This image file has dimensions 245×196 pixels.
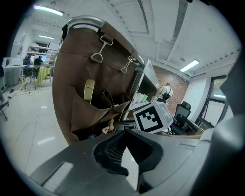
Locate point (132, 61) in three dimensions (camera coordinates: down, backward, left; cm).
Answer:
(-13.0, -17.8, -2.9)

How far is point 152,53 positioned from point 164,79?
144.6 centimetres

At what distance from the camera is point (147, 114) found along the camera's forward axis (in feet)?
0.417

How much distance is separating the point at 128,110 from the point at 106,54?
0.279 meters

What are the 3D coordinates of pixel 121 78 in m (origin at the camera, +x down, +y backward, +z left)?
(-0.076, -0.213, 0.007)

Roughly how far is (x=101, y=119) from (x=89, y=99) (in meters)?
0.139

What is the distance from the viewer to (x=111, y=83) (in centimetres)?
19.1

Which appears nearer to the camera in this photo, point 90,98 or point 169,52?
point 90,98

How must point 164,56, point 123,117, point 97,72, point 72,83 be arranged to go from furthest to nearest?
point 164,56, point 123,117, point 97,72, point 72,83

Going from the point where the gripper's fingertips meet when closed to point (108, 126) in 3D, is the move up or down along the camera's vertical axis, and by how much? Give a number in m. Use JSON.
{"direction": "down", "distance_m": 0.084}

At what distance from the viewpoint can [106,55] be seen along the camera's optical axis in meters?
0.121

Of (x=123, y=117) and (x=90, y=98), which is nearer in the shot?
(x=90, y=98)

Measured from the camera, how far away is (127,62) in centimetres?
17.7

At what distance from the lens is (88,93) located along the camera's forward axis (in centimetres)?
10.2

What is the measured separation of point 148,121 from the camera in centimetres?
12.0

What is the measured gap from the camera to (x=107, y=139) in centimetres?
6.9

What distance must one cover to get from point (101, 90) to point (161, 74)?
3.455 meters

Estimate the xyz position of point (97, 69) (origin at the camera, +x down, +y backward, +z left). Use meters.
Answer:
(-0.074, -0.128, 0.065)

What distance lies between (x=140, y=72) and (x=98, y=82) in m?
0.203

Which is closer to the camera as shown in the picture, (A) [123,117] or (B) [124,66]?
(B) [124,66]

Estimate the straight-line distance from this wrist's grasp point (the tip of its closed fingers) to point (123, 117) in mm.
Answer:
231

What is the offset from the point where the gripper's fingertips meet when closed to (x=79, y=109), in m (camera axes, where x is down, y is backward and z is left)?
(-0.028, -0.003, 0.108)

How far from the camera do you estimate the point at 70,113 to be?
0.402 ft

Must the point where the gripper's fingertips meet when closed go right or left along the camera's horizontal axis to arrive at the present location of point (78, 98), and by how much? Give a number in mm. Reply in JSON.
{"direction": "left", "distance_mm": 98}

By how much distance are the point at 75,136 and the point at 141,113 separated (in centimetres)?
25.7

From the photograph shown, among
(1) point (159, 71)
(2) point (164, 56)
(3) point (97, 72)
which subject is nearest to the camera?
(3) point (97, 72)

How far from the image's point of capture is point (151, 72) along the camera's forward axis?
0.327 m
